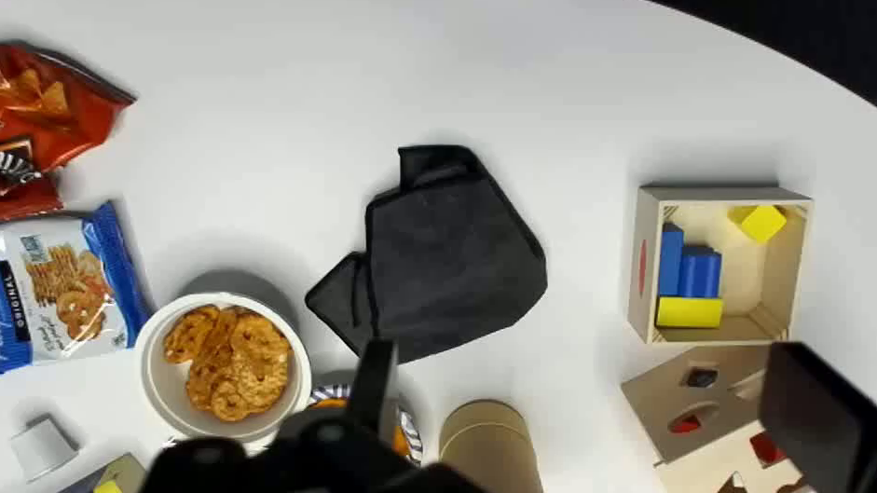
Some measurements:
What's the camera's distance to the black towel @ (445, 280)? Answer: 60.7 cm
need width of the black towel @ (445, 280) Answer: 20.7 cm
